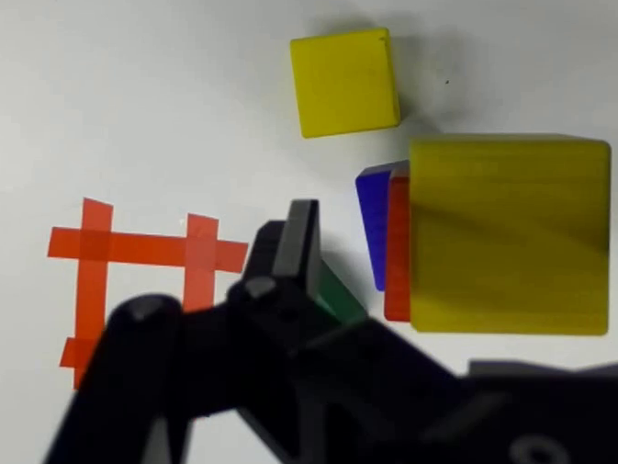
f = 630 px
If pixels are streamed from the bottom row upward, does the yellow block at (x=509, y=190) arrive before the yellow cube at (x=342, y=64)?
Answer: Yes.
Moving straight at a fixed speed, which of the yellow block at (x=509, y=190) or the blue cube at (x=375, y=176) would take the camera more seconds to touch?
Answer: The blue cube.
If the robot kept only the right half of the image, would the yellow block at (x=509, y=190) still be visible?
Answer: Yes.
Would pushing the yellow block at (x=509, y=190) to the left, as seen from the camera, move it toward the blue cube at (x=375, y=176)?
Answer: Yes.
